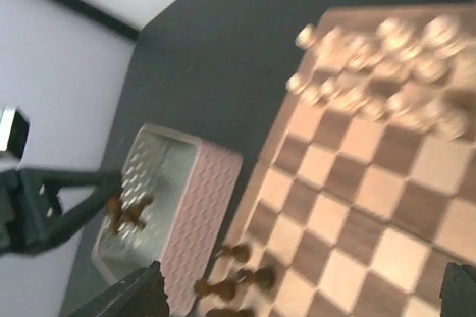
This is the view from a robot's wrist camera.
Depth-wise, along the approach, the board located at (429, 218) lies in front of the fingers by 0.109 meters.
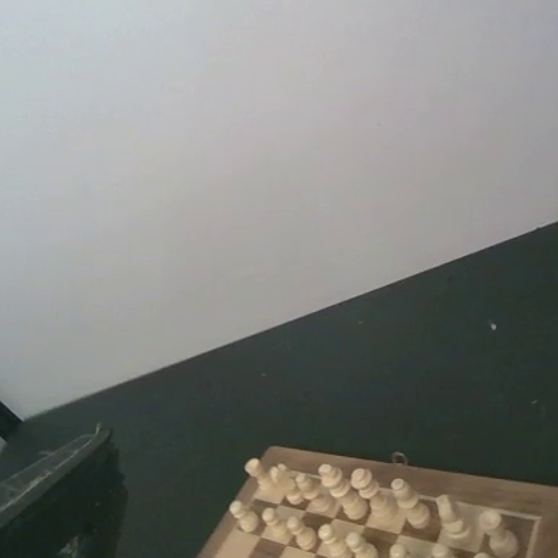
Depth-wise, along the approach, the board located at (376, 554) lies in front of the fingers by 0.193 meters.
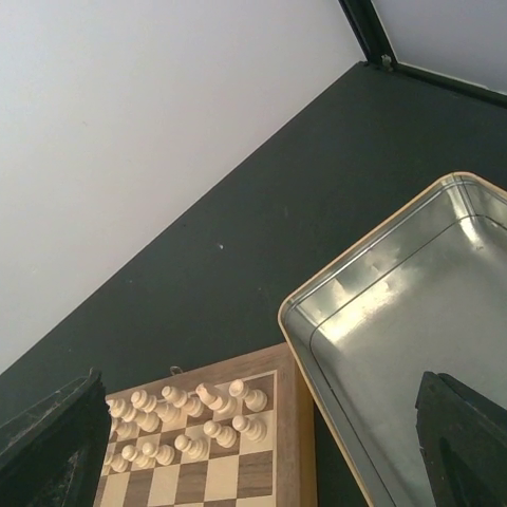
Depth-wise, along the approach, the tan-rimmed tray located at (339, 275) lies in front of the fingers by 0.224 meters.
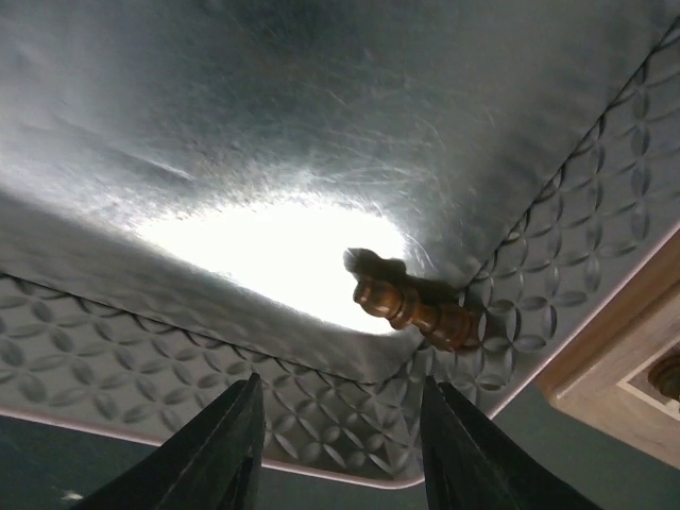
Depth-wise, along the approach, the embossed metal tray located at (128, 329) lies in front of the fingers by 0.038 meters.
